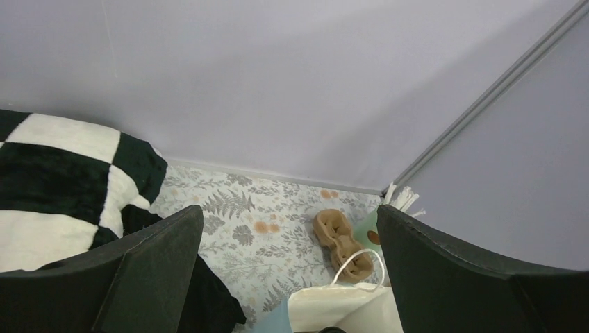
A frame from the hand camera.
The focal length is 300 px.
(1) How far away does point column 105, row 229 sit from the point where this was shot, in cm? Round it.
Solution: 49 cm
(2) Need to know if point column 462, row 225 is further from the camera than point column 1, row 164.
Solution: Yes
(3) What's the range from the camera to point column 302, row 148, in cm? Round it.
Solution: 93 cm
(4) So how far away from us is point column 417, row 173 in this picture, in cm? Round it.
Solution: 110 cm
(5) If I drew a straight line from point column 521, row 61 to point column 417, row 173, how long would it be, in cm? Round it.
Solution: 46 cm
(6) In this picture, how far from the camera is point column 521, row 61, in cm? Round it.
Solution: 81 cm
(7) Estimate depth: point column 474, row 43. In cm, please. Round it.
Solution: 75 cm
